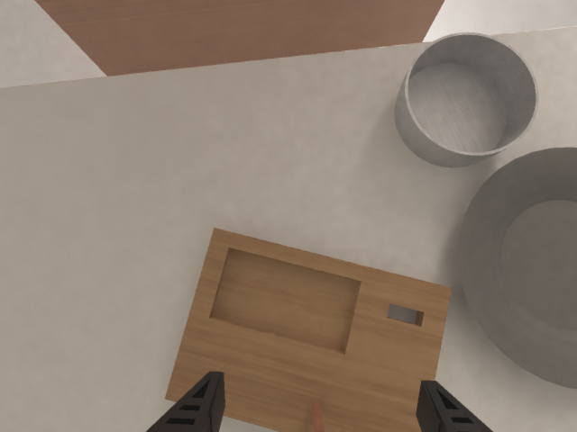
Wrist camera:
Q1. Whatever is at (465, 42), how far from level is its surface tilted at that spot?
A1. 89°

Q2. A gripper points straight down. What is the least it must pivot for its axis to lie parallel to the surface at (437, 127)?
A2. 90°

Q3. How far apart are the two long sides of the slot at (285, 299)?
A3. 4.6 centimeters

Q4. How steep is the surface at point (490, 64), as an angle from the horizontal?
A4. 86°

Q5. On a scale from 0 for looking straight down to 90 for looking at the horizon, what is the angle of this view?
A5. 9°

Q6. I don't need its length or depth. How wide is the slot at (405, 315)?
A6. 0.9 centimeters

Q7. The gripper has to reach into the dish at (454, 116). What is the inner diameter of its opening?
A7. 7.9 centimeters

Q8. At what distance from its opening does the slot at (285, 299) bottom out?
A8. 0.8 centimeters

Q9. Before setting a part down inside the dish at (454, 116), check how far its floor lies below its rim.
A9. 2.9 centimeters

